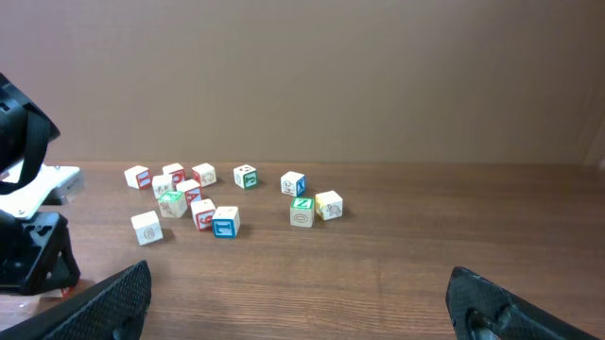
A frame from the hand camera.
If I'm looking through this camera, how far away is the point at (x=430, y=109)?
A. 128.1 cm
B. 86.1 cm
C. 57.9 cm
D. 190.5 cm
C
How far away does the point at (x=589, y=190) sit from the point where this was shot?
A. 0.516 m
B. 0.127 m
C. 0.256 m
A
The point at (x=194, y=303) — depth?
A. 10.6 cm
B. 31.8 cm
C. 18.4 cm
B
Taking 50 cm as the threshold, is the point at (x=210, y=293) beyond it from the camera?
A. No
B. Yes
A
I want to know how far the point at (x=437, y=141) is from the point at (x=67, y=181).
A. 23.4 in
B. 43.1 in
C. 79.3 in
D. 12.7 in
A
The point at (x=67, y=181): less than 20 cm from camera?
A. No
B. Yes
A
